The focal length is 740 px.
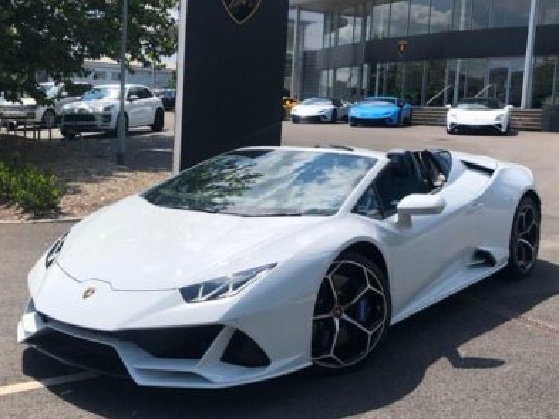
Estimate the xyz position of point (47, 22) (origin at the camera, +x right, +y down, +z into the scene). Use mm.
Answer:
(-4750, -3857, 15304)

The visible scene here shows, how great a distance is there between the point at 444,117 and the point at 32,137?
624 inches

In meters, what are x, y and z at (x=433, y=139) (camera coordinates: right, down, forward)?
(4.51, -2.04, 21.42)

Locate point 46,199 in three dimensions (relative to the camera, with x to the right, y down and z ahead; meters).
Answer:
(-2.89, -0.13, 9.34)

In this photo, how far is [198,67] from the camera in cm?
1072

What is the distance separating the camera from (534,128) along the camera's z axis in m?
25.9

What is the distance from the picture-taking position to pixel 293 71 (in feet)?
161

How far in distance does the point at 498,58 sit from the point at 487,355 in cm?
3029

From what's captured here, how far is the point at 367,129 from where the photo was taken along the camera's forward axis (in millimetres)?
26373

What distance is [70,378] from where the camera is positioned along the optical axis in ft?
13.3

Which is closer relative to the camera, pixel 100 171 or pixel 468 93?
pixel 100 171

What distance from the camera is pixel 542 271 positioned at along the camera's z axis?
6658 millimetres

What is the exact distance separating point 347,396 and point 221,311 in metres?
0.88

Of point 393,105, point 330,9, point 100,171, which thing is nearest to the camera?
point 100,171

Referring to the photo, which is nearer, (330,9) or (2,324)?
(2,324)

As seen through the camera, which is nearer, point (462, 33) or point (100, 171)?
point (100, 171)

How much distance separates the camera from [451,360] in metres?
4.41

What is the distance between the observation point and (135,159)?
630 inches

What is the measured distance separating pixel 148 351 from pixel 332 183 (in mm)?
1779

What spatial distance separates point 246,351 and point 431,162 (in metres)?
2.68

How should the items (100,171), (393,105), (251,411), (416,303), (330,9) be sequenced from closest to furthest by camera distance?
(251,411), (416,303), (100,171), (393,105), (330,9)

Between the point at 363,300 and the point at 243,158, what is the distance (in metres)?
1.77

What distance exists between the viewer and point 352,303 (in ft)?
13.5
